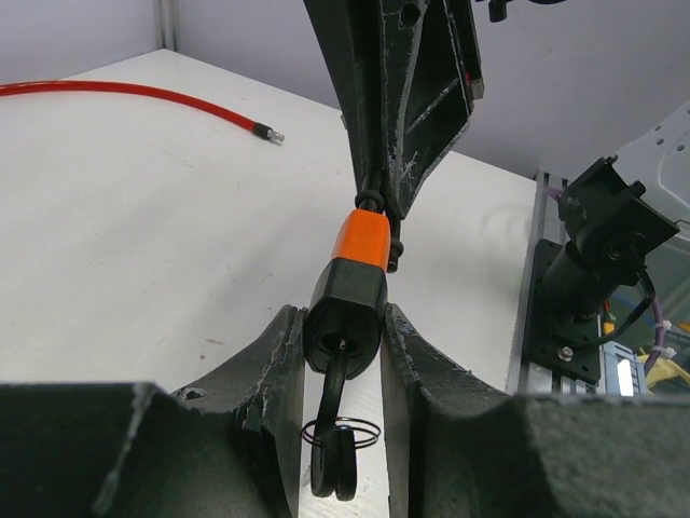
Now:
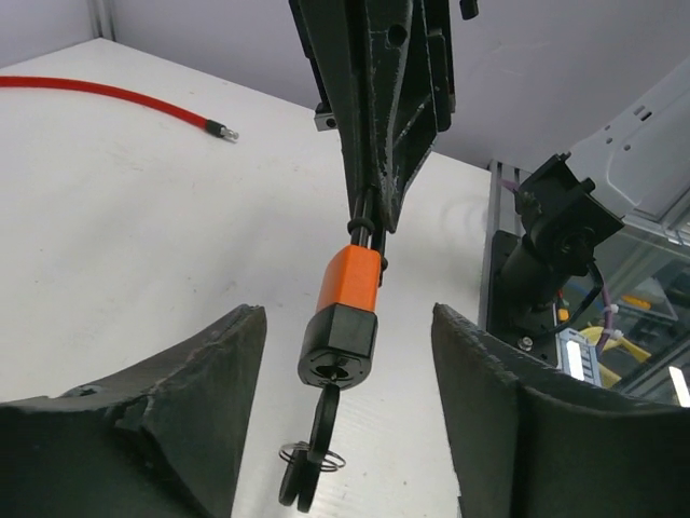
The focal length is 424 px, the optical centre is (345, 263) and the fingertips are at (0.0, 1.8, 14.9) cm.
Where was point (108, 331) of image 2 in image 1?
[149, 312]
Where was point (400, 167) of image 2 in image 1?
[420, 154]
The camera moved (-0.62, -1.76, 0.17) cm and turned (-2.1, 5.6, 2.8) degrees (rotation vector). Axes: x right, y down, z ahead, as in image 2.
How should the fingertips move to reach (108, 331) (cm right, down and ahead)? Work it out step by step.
Same point in image 1: (149, 312)
Lens distortion: small
With the camera's turn undone = (149, 312) rotated by (2.1, -5.6, -2.8) degrees = (100, 309)
Disparity in y = 309 - 331 = -22 px
Pixels from centre = 309 - 263 = 46 px
Depth = (focal length × move down - pixels from centre × move ahead) / disparity = (424 × (-1.76) - 46 × 0.17) / (-22) = (-746.24 - 7.82) / (-22) = -754.06 / (-22) = 34.3 cm
Right of the camera ≈ -19.4 cm
Down from the camera ≈ 5.6 cm
From the fingertips = (right, down, depth) - fingertips = (-19.4, 5.6, 34.3) - (0.0, 1.8, 14.9) = (-19.4, 3.8, 19.4) cm
Between the fingers? no
